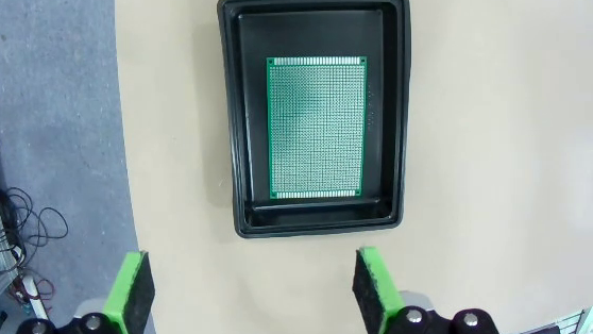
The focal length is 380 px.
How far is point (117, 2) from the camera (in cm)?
28.7
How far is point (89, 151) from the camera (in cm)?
125.2
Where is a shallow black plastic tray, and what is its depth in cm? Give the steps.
Pixel: (351, 22)
Edges: (229, 116), (407, 106)
Apparent size = √((407 − 229)² + (116 − 106)²) = 178 px
True size ≈ 13.5 cm
Depth = focal length × true size / apparent size = 380 × 13.5 / 178 = 28.8 cm
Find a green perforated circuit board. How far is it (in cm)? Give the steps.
Pixel: (315, 93)
Edges: (316, 57), (316, 197)
Apparent size = 197 − 57 = 140 px
True size ≈ 11.8 cm
Depth = focal length × true size / apparent size = 380 × 11.8 / 140 = 32.0 cm
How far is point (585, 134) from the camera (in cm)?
30.4
